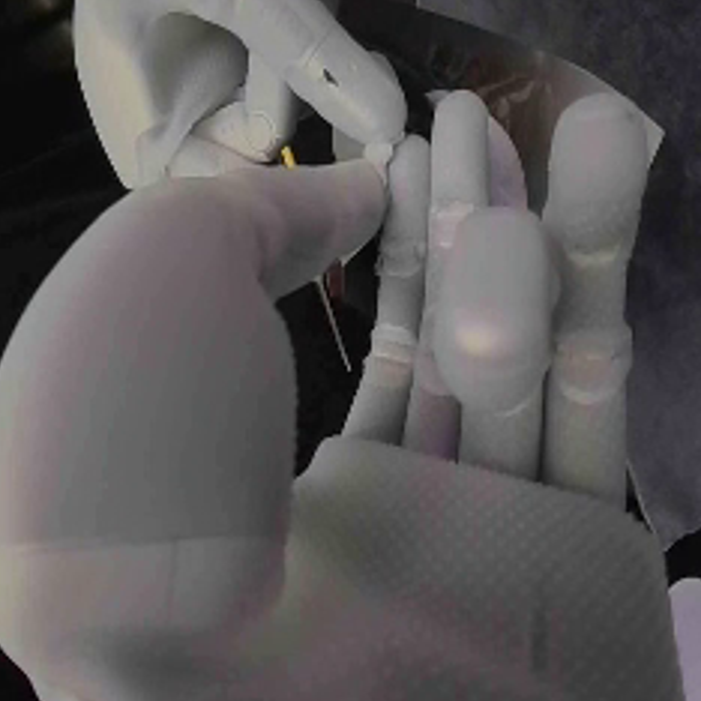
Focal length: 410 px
i need the depth for the spot at pixel (25, 220)
The camera depth at the spot at pixel (25, 220) is 97.4 centimeters.

Which one is more in the foreground, the spot at pixel (660, 187) or the spot at pixel (25, 103)?
In the comparison between the spot at pixel (660, 187) and the spot at pixel (25, 103), the closer to the camera is the spot at pixel (660, 187).

Is the spot at pixel (498, 7) in excess of 13 centimeters from the lens? (yes/no)
Yes.

